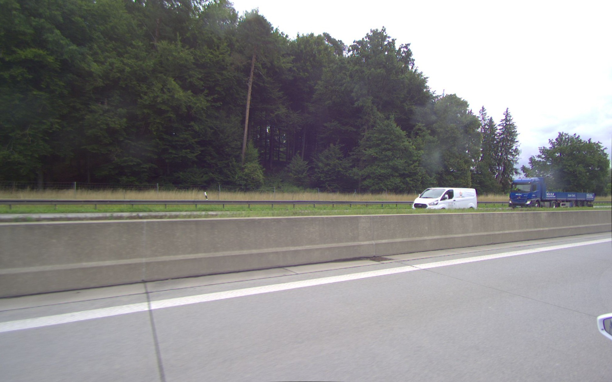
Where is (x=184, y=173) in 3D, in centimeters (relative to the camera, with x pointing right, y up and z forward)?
(-1744, 263, 4419)

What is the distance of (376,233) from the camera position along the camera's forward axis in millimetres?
7847

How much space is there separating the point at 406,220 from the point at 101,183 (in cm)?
4903

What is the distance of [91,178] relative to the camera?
1896 inches

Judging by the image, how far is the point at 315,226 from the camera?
22.9ft

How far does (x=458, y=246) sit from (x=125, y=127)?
40.9m

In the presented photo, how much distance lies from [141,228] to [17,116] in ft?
129

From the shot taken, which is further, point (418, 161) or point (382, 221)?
point (418, 161)

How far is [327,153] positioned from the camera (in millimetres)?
54647

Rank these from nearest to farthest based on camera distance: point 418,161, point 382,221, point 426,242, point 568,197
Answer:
point 382,221 → point 426,242 → point 568,197 → point 418,161

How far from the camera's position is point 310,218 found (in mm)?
6964

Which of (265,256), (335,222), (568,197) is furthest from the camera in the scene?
(568,197)

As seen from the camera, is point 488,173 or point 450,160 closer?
point 450,160

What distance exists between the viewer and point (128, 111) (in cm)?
3903

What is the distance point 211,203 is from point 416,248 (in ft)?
59.8

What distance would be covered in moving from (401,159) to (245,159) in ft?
79.2

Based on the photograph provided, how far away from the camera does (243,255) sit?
19.9ft

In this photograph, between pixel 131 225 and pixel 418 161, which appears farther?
pixel 418 161

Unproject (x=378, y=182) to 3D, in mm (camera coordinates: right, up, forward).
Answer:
(11165, 1665, 49743)

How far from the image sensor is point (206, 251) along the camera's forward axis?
5.78 m

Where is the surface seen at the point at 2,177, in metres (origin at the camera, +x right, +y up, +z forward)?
(-40.74, 2.02, 41.76)

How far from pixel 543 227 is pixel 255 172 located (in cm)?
4050

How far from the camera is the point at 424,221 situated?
346 inches
